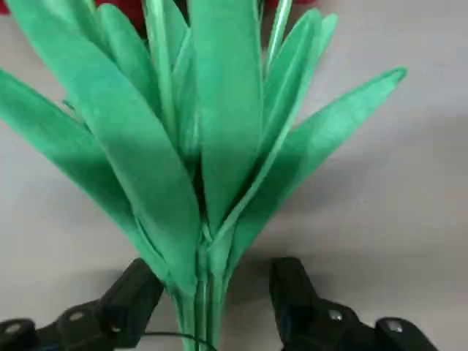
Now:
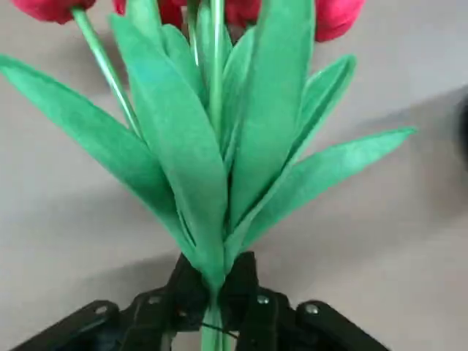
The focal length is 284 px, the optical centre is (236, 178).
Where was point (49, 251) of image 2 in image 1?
[78, 212]
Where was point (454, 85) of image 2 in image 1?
out of view
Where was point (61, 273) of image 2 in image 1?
[89, 241]
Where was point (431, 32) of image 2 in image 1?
out of view
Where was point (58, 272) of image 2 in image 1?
[86, 239]
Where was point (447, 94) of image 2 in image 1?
out of view
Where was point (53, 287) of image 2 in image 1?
[78, 254]
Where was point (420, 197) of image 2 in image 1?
out of view
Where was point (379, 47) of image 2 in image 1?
out of view
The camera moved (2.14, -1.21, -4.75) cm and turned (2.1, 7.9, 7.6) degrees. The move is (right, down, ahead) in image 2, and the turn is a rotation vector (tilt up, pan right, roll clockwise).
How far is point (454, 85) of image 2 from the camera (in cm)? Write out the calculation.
Match in image 1: out of view, so can't triangulate
Estimated depth ≈ 22.3 cm
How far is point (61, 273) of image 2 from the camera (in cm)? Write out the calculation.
Match in image 1: (89, 241)
Lens distortion: small
Without the rotation = (89, 241) rotated by (-2.1, -7.9, -7.6) degrees = (45, 281)
Shift in x = 45 - 61 = -16 px
Pixels from centre = 45 - 236 = -191 px
Depth = (focal length · move right - pixels from centre · move ahead) / shift = (284 · 2.14 - (-191) · (-4.75)) / (-16) = (607.76 - 907.25) / (-16) = -299.49 / (-16) = 18.7 cm
